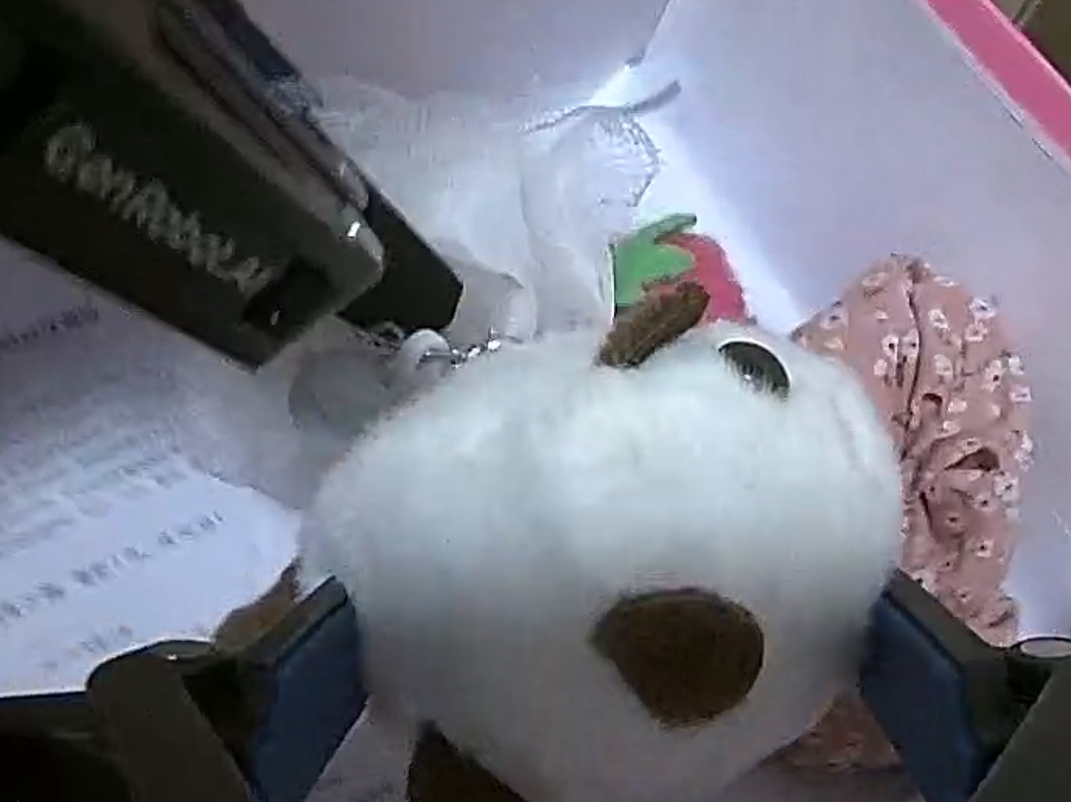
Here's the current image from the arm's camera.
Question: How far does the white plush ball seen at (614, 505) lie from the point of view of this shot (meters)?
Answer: 0.123

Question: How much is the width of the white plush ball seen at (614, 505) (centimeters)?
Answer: 7.0

